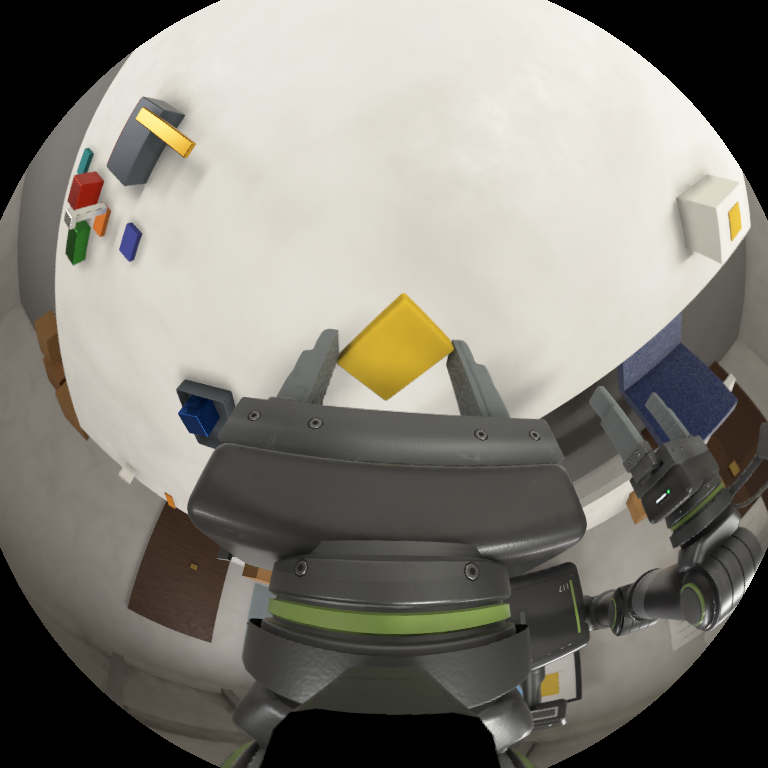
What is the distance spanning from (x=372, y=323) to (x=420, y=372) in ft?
0.141

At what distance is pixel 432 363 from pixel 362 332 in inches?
1.85

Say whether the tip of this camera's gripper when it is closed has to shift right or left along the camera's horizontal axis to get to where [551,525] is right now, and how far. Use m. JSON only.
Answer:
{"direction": "right", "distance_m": 0.035}

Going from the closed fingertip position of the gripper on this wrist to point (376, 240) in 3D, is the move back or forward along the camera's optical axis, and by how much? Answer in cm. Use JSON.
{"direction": "forward", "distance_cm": 11.0}

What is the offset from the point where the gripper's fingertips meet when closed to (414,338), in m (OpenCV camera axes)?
(0.011, -0.002, -0.019)

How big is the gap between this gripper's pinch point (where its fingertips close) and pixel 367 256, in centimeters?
18.4

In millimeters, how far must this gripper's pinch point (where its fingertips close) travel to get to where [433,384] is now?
253

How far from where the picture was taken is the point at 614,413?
0.477 ft

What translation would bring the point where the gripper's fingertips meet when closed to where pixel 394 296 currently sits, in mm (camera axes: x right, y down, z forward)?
(7, -91, 155)

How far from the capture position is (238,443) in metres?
0.064

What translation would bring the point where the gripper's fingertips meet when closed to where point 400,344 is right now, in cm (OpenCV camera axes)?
(0.3, 0.1, -1.6)

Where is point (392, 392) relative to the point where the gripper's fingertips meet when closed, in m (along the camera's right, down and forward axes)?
(-0.001, 0.030, 0.006)

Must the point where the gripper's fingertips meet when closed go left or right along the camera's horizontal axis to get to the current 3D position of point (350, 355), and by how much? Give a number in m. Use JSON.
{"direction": "left", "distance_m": 0.027}

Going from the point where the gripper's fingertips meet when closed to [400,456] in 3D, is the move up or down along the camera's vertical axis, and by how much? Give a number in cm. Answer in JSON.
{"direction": "down", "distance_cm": 4.3}

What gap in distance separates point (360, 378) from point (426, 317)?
5.7cm

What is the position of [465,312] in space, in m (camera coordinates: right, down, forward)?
(0.113, -0.099, 0.325)

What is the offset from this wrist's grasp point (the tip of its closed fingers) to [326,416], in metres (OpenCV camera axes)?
(-0.024, 0.034, -0.087)

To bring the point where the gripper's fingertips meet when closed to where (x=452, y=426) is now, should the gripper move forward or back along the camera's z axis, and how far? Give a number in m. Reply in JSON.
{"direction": "back", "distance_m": 0.087}

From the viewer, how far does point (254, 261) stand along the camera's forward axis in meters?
0.285

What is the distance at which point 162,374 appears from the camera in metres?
0.409
